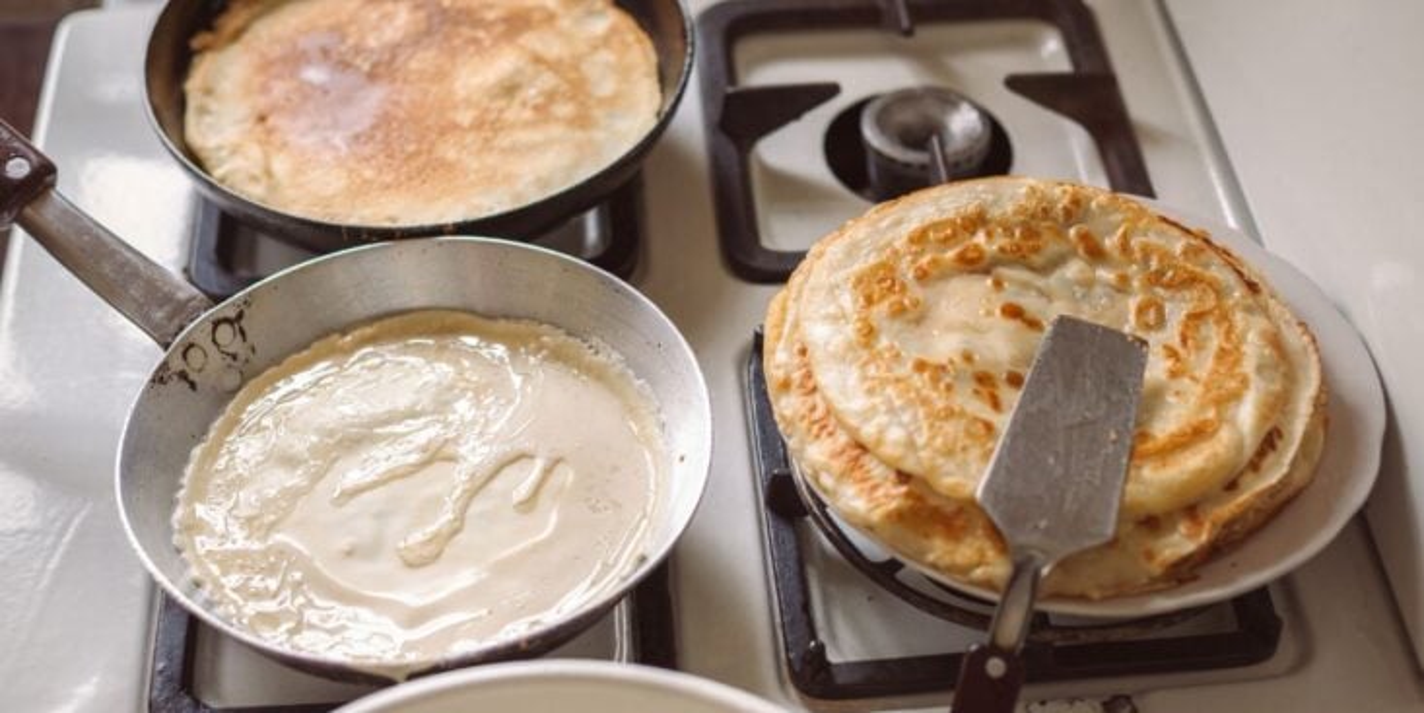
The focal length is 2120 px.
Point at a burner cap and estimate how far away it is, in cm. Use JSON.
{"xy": [914, 135], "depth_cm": 105.1}
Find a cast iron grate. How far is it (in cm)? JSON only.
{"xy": [945, 665], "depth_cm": 83.8}
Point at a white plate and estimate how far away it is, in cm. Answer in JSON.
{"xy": [1329, 475], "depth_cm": 83.9}
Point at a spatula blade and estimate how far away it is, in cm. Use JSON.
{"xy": [1067, 441], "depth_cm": 78.7}
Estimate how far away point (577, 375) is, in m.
0.925
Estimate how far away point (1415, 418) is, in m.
0.861
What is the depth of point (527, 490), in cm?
87.5
